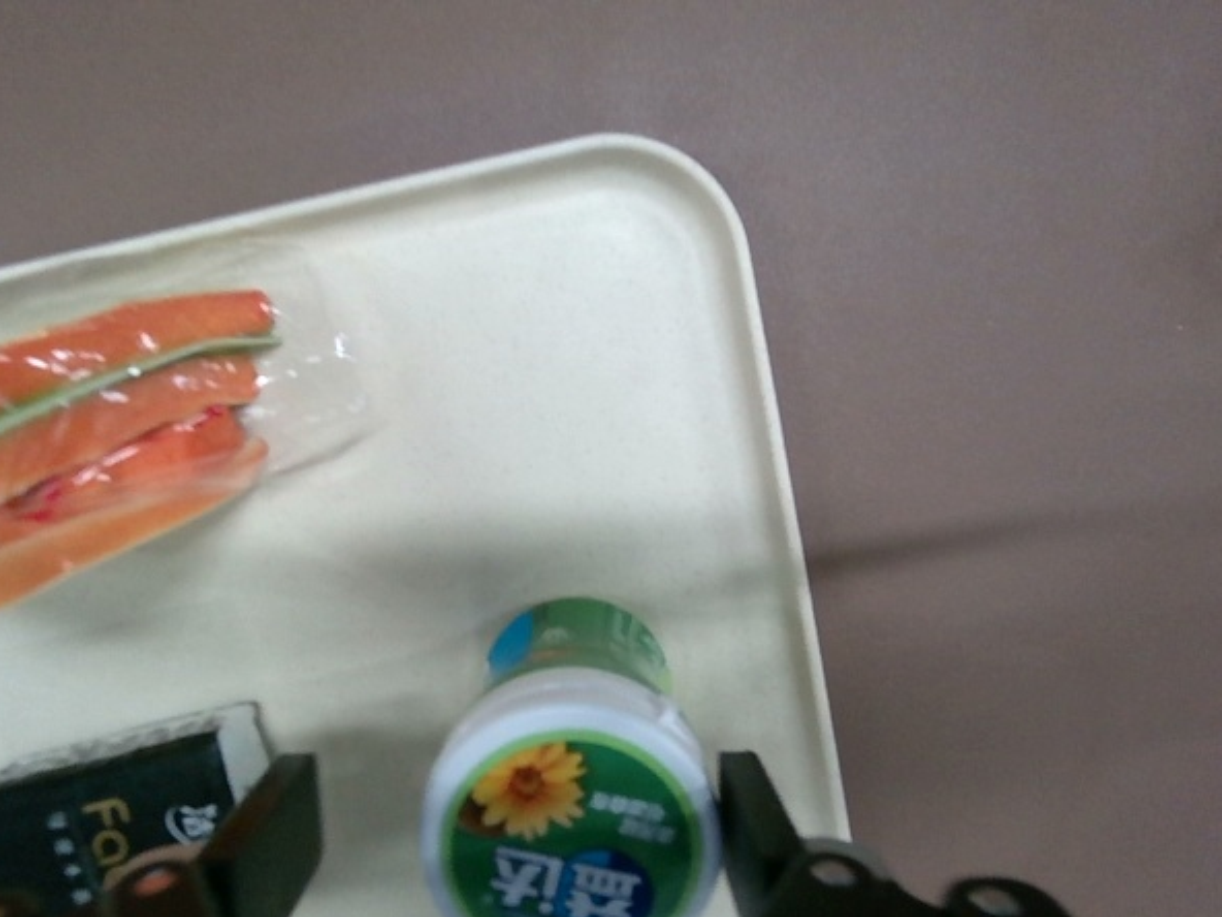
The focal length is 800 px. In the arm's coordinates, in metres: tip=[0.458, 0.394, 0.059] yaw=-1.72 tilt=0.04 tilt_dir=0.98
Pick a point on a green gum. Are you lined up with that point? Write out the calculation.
Green gum: at (570, 839)
Where the gripper would land: (524, 770)
Error right in the image ≈ 0.010 m
Error up in the image ≈ -0.005 m
Image right, in the arm's axes = (cos(yaw), sin(yaw)) = (cos(-1.72), sin(-1.72)) = (-0.149, -0.989)
Image up, in the arm's axes = (-sin(yaw), cos(yaw)) = (0.989, -0.149)
Move = error right · image right + error up · image up = 0.010 · (-0.149, -0.989) + (-0.005) · (0.989, -0.149) = (-0.006, -0.009) m
Target = tip + move = (0.458, 0.394) + (-0.006, -0.009) = (0.452, 0.385) m
Distance to move = √((-0.006)² + (-0.009)²) = 0.011 m
Lined up (within 0.02 m)? 0.011 < 0.02, so yes
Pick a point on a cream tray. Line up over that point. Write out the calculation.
Cream tray: at (587, 372)
Where the gripper would land: (524, 770)
Error right in the image ≈ 0.012 m
Error up in the image ≈ 0.079 m
Image right, in the arm's axes = (cos(yaw), sin(yaw)) = (cos(-1.72), sin(-1.72)) = (-0.149, -0.989)
Image up, in the arm's axes = (-sin(yaw), cos(yaw)) = (0.989, -0.149)
Move = error right · image right + error up · image up = 0.012 · (-0.149, -0.989) + 0.079 · (0.989, -0.149) = (0.076, -0.024) m
Target = tip + move = (0.458, 0.394) + (0.076, -0.024) = (0.534, 0.370) m
Distance to move = √(0.076² + (-0.024)²) = 0.080 m
Lined up before moving (within 0.02 m)? 0.080 ≥ 0.02, so no
